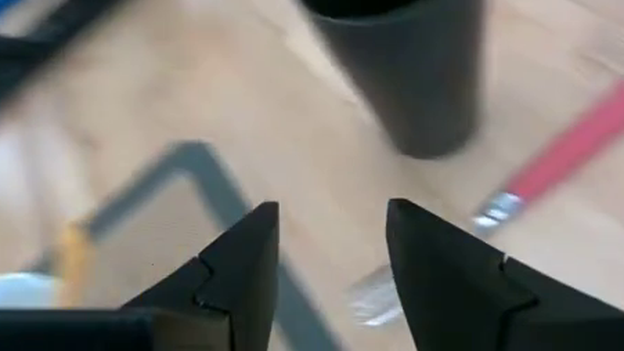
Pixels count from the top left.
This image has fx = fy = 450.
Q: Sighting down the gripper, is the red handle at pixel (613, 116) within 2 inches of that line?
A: Nope
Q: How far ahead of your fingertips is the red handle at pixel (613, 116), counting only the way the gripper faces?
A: 12.1 centimeters
